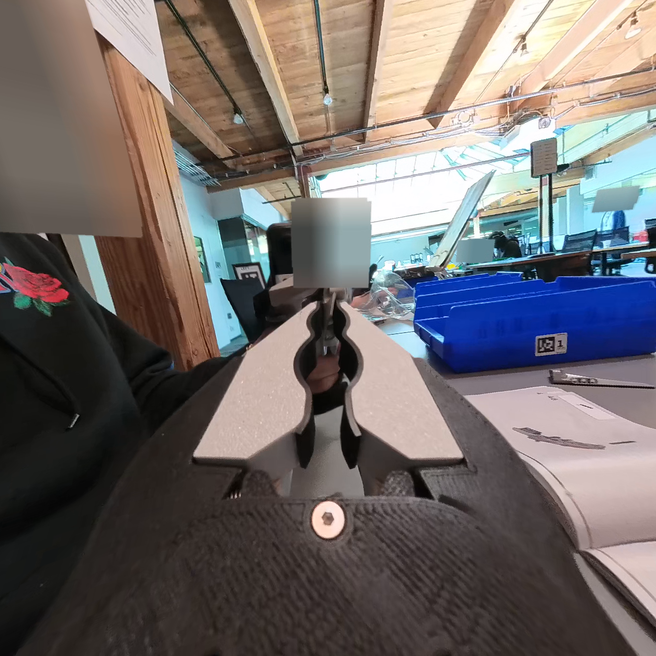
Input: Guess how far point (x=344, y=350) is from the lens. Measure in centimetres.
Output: 10.5 cm
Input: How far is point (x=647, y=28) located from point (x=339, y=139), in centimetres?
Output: 420.6 cm
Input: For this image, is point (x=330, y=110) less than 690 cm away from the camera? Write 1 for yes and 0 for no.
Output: 1
